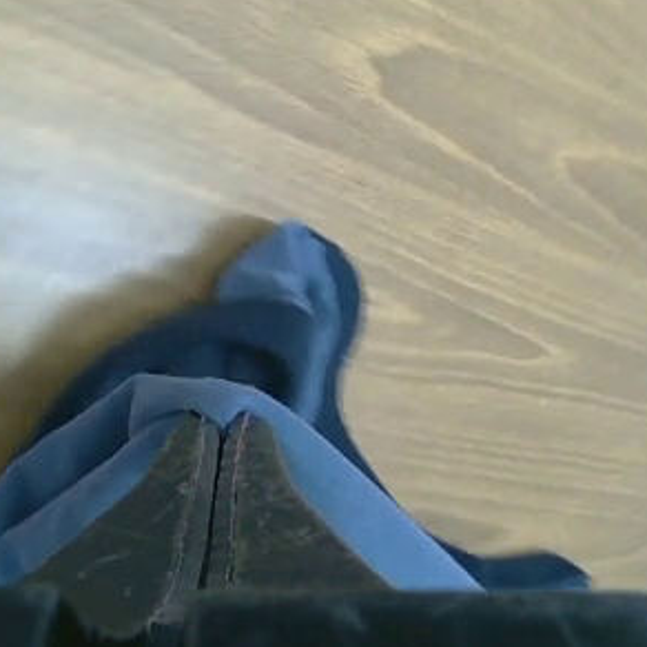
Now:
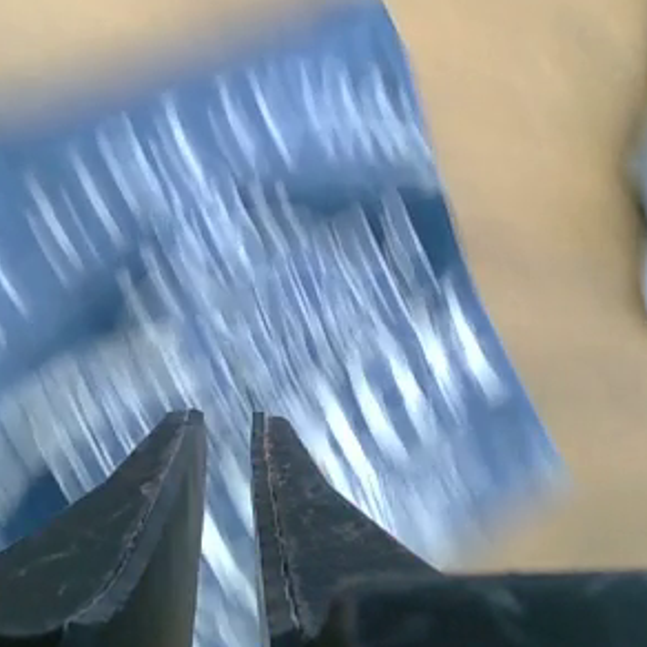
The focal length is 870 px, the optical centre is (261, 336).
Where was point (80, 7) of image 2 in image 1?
out of view
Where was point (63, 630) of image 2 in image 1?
on the gripper
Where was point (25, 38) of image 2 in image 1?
out of view
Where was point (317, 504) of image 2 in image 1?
on the gripper
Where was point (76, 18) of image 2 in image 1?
out of view
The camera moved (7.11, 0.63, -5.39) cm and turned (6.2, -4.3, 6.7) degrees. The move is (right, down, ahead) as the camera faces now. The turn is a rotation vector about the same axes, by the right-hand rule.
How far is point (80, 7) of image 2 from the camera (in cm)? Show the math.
Match in image 1: out of view, so can't triangulate
Estimated depth ~ 29.8 cm
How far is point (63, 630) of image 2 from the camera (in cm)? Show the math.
Match in image 1: it moves with the camera, so can't triangulate
Estimated depth ~ 5.7 cm
